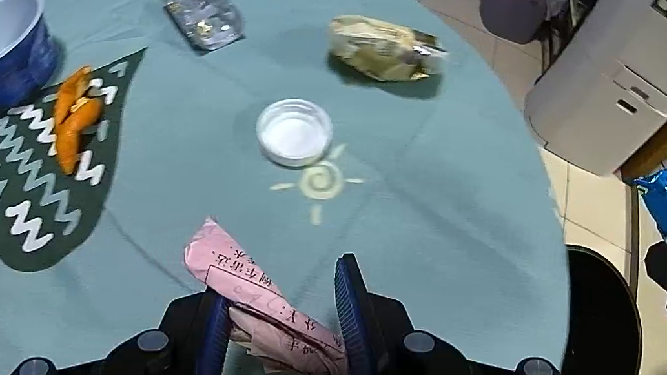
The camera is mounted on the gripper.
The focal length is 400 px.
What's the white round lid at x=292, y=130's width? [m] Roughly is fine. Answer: 0.04 metres
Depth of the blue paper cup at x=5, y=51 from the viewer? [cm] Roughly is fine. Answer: 20 centimetres
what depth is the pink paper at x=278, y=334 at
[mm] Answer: 105 millimetres
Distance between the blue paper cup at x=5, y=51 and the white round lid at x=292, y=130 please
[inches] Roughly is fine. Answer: 8 inches
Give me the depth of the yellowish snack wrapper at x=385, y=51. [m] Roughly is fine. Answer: 0.22 metres
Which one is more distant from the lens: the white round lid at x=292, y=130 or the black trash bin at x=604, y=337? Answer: the black trash bin
